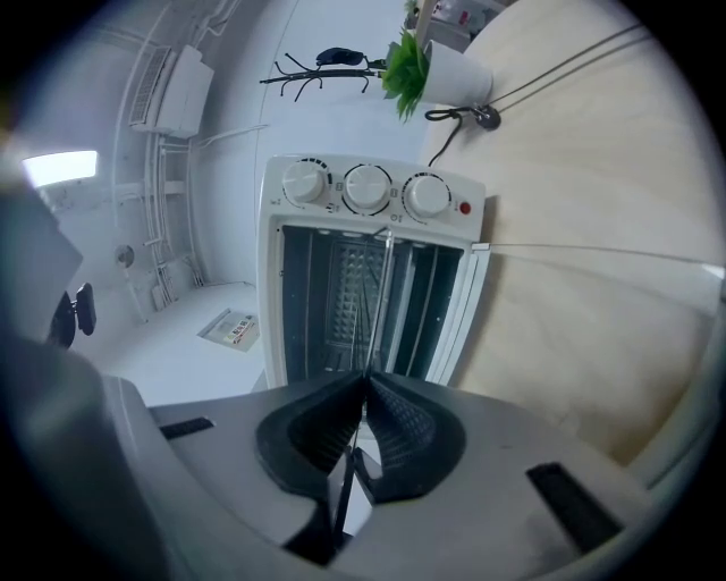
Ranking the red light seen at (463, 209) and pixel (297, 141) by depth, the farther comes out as pixel (297, 141).
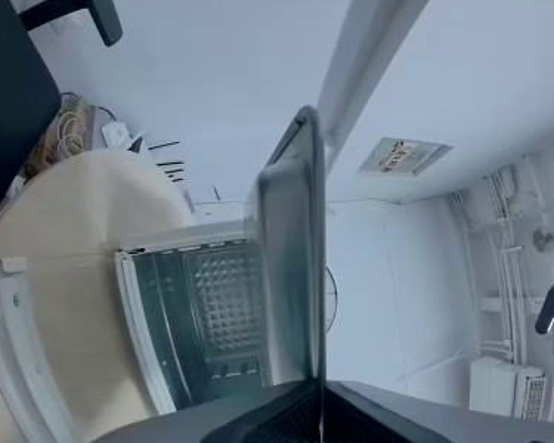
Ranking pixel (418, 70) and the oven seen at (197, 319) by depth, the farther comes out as pixel (418, 70).
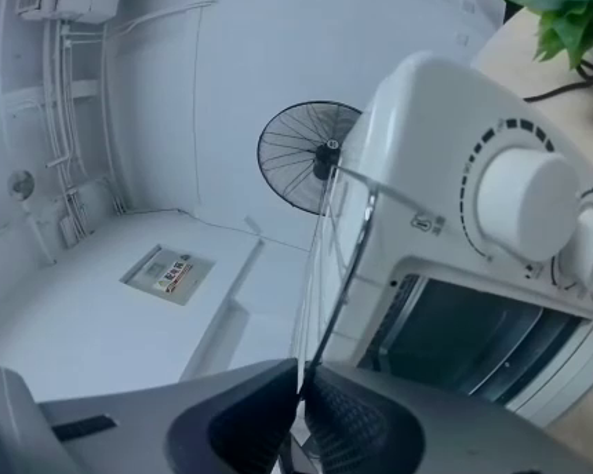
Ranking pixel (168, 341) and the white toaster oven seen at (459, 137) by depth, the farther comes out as pixel (168, 341).
